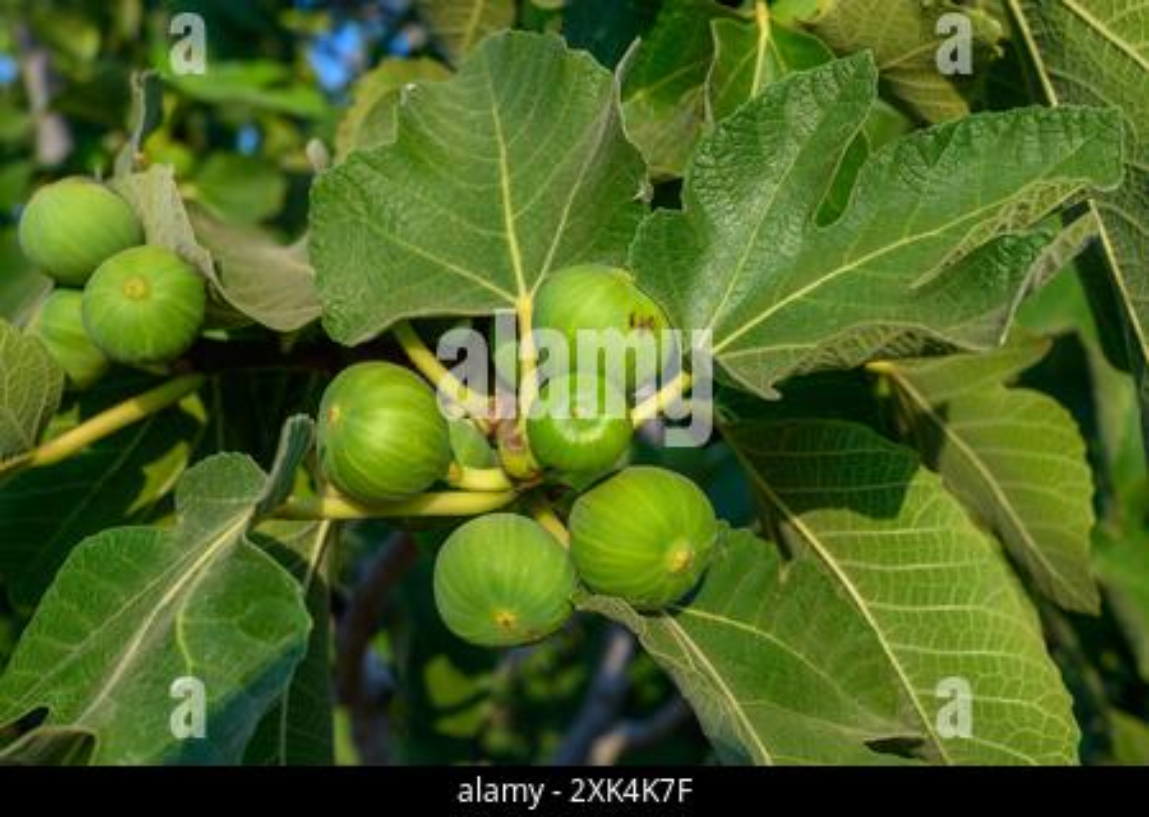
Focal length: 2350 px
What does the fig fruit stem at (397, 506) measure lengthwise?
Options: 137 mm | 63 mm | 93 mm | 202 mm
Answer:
63 mm
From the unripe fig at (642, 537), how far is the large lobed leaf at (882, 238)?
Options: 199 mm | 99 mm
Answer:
99 mm
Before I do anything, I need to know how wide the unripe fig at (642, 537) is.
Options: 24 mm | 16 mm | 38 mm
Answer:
38 mm
